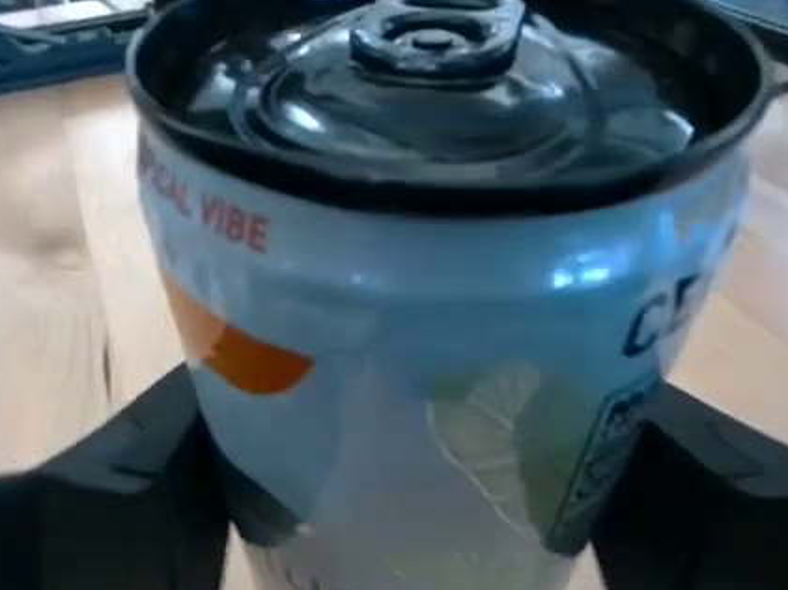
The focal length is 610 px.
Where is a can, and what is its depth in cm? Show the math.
Position in the image: (447, 124)
Opposite edges: (161, 274), (714, 274)
Apparent span = 714 − 161 = 553 px
Physical span ≈ 5.4 cm
Distance from the camera = focal length × physical span ÷ apparent span = 610 × 5.4 ÷ 553 = 6.0 cm
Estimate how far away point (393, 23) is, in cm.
7.2
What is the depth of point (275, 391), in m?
0.061
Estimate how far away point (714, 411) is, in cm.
7.5
